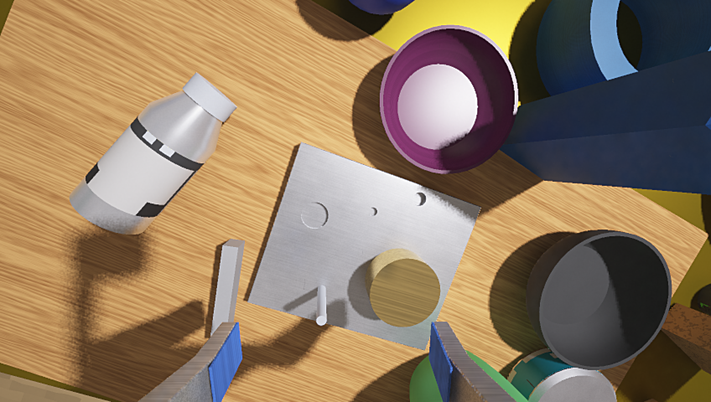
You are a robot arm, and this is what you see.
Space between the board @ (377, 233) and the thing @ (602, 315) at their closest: 6 cm
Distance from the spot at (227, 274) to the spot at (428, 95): 20 cm
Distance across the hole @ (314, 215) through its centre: 2 cm
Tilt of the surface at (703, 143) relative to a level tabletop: 90 deg
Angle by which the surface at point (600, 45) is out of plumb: 90 deg
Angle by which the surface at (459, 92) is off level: 0 deg
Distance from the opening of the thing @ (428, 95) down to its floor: 2 cm
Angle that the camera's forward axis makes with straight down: 10 deg
